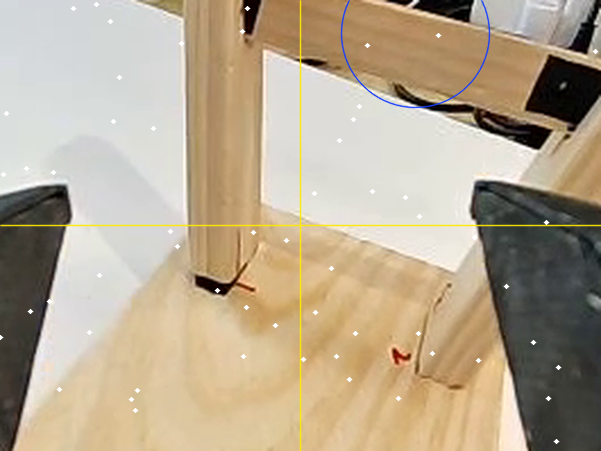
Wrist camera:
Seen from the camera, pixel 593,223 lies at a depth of 79 mm.
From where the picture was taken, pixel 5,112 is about 381 mm away.
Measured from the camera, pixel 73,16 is 509 mm away.
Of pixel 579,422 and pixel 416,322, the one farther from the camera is pixel 416,322.
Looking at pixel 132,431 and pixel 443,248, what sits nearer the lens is pixel 132,431.
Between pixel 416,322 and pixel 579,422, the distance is 196 mm.
